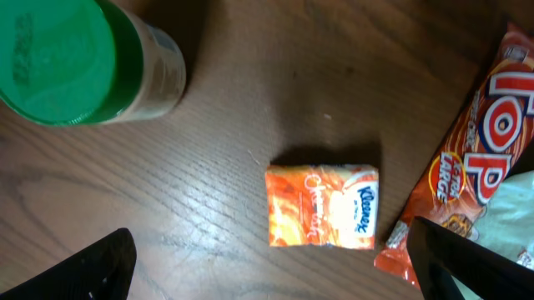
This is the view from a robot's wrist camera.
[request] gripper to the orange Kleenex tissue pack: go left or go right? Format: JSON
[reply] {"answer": "right"}
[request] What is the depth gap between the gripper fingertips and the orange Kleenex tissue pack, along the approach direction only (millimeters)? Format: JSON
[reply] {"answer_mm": 72}
